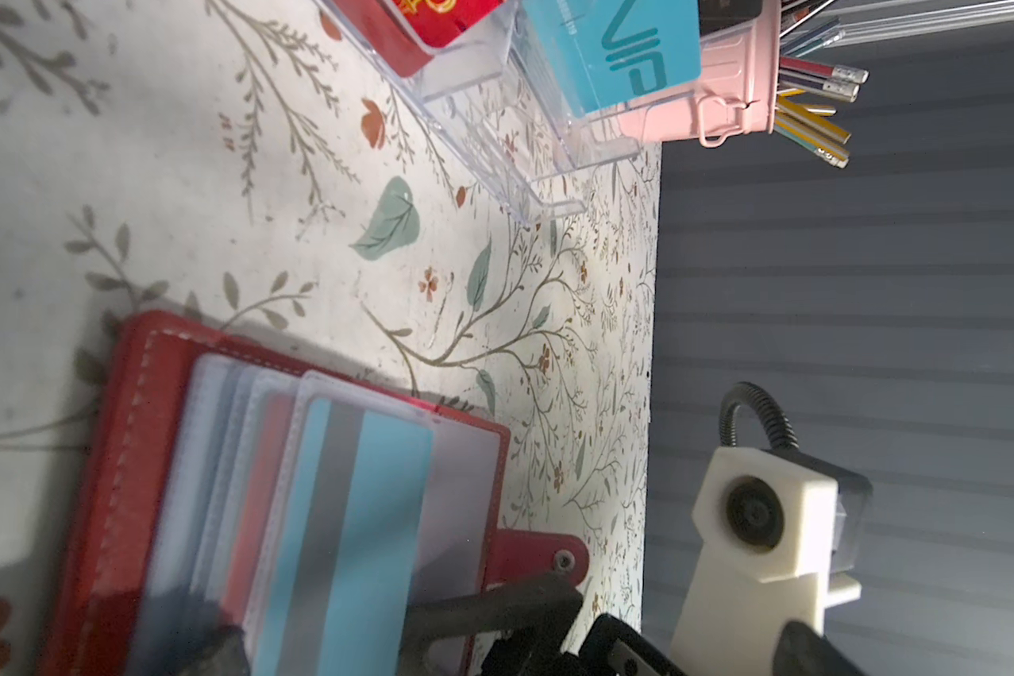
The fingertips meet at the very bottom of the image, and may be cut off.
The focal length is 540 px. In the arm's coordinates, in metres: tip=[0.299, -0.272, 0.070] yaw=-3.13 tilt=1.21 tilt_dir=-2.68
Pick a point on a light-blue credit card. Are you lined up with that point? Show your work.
Light-blue credit card: pixel (345, 573)
Going straight down, the gripper lands at: (306, 609)
Error right in the picture: about 0.012 m
Error up in the picture: about 0.002 m
Picture right, in the arm's axes = (cos(yaw), sin(yaw)) = (cos(-3.13), sin(-3.13)) = (-1.000, -0.012)
Picture up, in the arm's axes = (-sin(yaw), cos(yaw)) = (0.012, -1.000)
Move = error right * picture right + error up * picture up = 0.012 * (-1.000, -0.012) + 0.002 * (0.012, -1.000) = (-0.012, -0.002) m
New position = tip + move = (0.299, -0.272) + (-0.012, -0.002) = (0.287, -0.274) m
Length of the move = sqrt((-0.012)^2 + (-0.002)^2) = 0.012 m
Lined up (within 0.02 m)? 0.012 < 0.02, so yes
